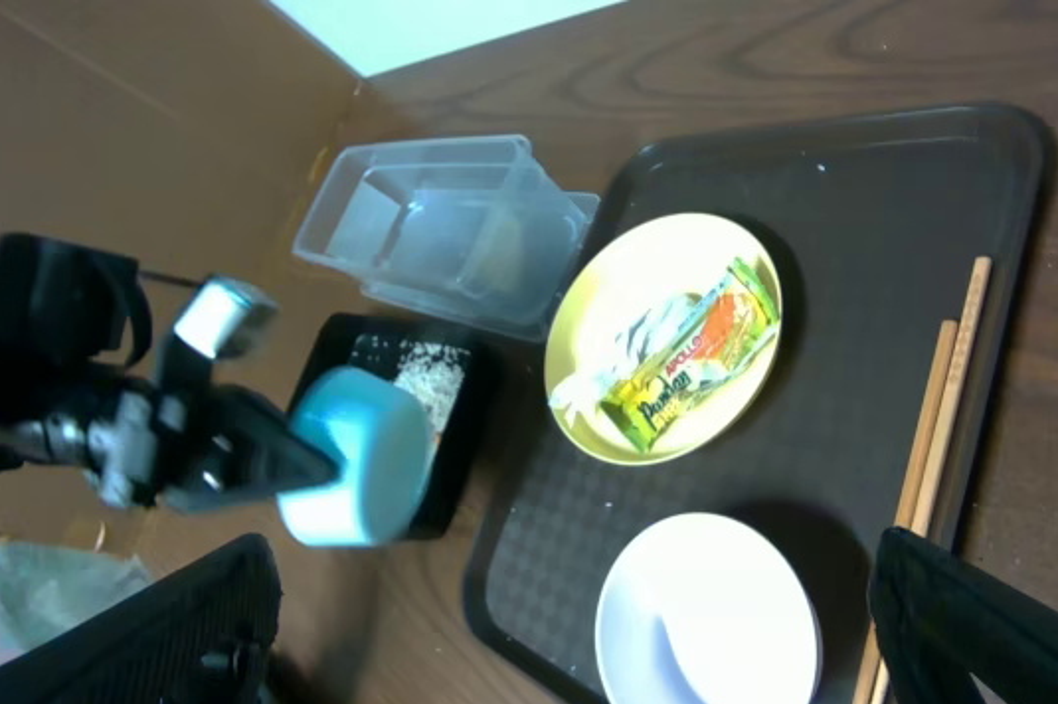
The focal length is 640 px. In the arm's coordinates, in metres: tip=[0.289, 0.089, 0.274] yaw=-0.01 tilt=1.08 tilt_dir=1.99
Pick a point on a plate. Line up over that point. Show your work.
Plate: pixel (706, 623)
Going straight down, the gripper lands at: (946, 668)
Error right in the picture ≈ -0.111 m
Error up in the picture ≈ 0.026 m
Picture right, in the arm's axes = (cos(yaw), sin(yaw)) = (cos(-0.01), sin(-0.01)) = (1.000, -0.010)
Picture up, in the arm's axes = (-sin(yaw), cos(yaw)) = (0.010, 1.000)
Move = error right × picture right + error up × picture up = -0.111 × (1.000, -0.010) + 0.026 × (0.010, 1.000) = (-0.111, 0.027) m
Goal = tip + move = (0.289, 0.089) + (-0.111, 0.027) = (0.178, 0.116) m
Length of the move = √((-0.111)² + 0.027²) = 0.114 m
Lined up before the move (within 0.02 m)? 0.114 ≥ 0.02, so no
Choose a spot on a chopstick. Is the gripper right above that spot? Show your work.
Chopstick: pixel (969, 319)
Going straight down, the gripper lands at: (946, 668)
Error right in the picture ≈ 0.053 m
Error up in the picture ≈ 0.161 m
Picture right, in the arm's axes = (cos(yaw), sin(yaw)) = (cos(-0.01), sin(-0.01)) = (1.000, -0.010)
Picture up, in the arm's axes = (-sin(yaw), cos(yaw)) = (0.010, 1.000)
Move = error right × picture right + error up × picture up = 0.053 × (1.000, -0.010) + 0.161 × (0.010, 1.000) = (0.055, 0.160) m
Goal = tip + move = (0.289, 0.089) + (0.055, 0.160) = (0.344, 0.249) m
Length of the move = √(0.055² + 0.160²) = 0.169 m
Lined up (within 0.02 m)? 0.169 ≥ 0.02, so no
